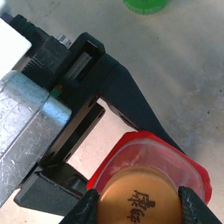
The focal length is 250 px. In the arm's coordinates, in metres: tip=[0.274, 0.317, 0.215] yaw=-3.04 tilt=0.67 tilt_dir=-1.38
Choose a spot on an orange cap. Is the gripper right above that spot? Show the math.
Orange cap: pixel (138, 220)
Where the gripper would land: (139, 201)
Offset right in the image: about 0.000 m
Offset up in the image: about -0.005 m
Image right, in the arm's axes = (cos(yaw), sin(yaw)) = (cos(-3.04), sin(-3.04)) = (-0.995, -0.101)
Image up, in the arm's axes = (-sin(yaw), cos(yaw)) = (0.101, -0.995)
Move = offset right * image right + offset up * image up = 0.000 * (-0.995, -0.101) + (-0.005) * (0.101, -0.995) = (-0.001, 0.005) m
Target = tip + move = (0.274, 0.317) + (-0.001, 0.005) = (0.273, 0.322) m
Distance to move = sqrt((-0.001)^2 + 0.005^2) = 0.005 m
Lined up (within 0.02 m)? 0.005 < 0.02, so yes
